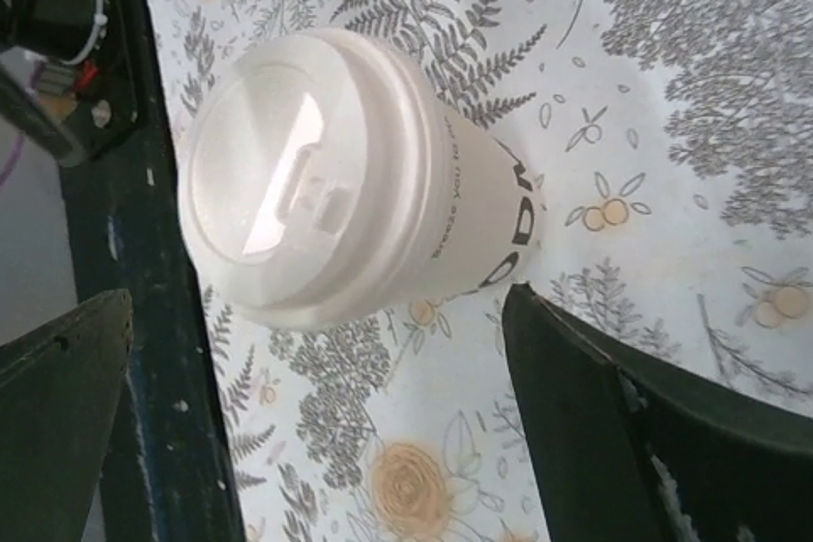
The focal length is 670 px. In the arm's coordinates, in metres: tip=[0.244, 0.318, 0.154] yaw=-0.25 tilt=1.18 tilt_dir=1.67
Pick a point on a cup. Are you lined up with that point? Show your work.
Cup: at (343, 196)
Going straight down, the gripper lands at: (395, 310)
Error right in the picture ≈ -0.003 m
Error up in the picture ≈ 0.027 m
Picture right, in the arm's axes = (cos(yaw), sin(yaw)) = (cos(-0.25), sin(-0.25)) = (0.969, -0.247)
Picture up, in the arm's axes = (-sin(yaw), cos(yaw)) = (0.247, 0.969)
Move = error right * picture right + error up * picture up = -0.003 * (0.969, -0.247) + 0.027 * (0.247, 0.969) = (0.004, 0.027) m
Target = tip + move = (0.244, 0.318) + (0.004, 0.027) = (0.248, 0.345) m
Length of the move = sqrt(0.004^2 + 0.027^2) = 0.027 m
Lined up (within 0.02 m)? 0.027 >= 0.02, so no
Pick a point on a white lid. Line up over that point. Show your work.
White lid: at (276, 161)
Going straight down, the gripper lands at: (395, 310)
Error right in the picture ≈ -0.028 m
Error up in the picture ≈ 0.041 m
Picture right, in the arm's axes = (cos(yaw), sin(yaw)) = (cos(-0.25), sin(-0.25)) = (0.969, -0.247)
Picture up, in the arm's axes = (-sin(yaw), cos(yaw)) = (0.247, 0.969)
Move = error right * picture right + error up * picture up = -0.028 * (0.969, -0.247) + 0.041 * (0.247, 0.969) = (-0.017, 0.047) m
Target = tip + move = (0.244, 0.318) + (-0.017, 0.047) = (0.227, 0.365) m
Length of the move = sqrt((-0.017)^2 + 0.047^2) = 0.050 m
Lined up already (within 0.02 m)? 0.050 >= 0.02, so no
